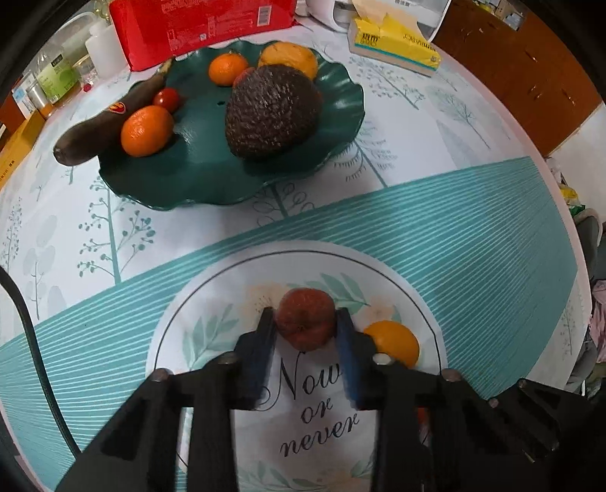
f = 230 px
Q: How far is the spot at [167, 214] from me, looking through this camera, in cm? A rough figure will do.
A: Approximately 14 cm
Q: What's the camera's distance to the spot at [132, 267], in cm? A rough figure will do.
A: Approximately 13 cm
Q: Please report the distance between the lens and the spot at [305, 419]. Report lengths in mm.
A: Approximately 113 mm
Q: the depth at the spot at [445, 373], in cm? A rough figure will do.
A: Approximately 7 cm
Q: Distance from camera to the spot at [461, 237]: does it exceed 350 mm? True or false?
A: False
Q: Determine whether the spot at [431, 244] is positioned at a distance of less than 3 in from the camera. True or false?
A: False
